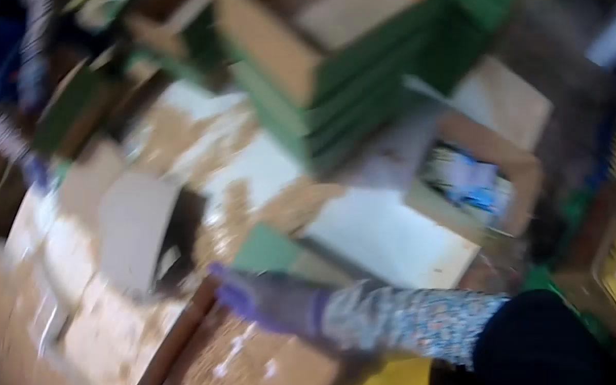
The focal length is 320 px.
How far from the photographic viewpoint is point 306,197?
68.9 centimetres

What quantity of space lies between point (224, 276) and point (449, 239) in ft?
1.584

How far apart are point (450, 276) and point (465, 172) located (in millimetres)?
232

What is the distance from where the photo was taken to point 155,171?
752 mm

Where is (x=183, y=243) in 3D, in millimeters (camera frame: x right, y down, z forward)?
(-284, 114, 671)

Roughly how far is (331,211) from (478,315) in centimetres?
42.5

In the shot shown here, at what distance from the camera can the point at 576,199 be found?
43.25 inches

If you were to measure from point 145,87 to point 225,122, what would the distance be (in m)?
0.262

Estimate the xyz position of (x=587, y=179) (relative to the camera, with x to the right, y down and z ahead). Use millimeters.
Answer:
(1425, -69, 1149)

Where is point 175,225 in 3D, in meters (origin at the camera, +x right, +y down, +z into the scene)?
(-0.297, 0.073, 0.659)

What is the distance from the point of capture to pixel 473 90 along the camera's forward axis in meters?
0.707

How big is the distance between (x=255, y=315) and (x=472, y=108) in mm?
703

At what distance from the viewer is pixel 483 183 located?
0.612 meters

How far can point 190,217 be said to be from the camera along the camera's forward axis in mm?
690

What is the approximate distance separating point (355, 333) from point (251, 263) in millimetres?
267

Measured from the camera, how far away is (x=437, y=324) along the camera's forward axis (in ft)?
0.981

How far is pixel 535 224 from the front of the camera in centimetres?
118.8

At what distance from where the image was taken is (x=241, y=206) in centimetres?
69.8
